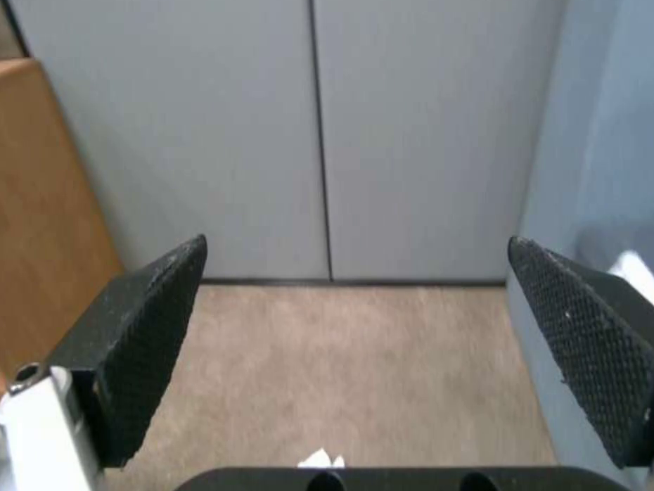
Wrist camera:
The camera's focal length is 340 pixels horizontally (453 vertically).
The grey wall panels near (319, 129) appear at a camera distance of 680 mm.
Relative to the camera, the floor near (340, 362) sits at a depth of 700 mm.
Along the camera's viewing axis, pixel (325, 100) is 650 mm out.
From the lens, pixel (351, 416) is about 622 mm away.
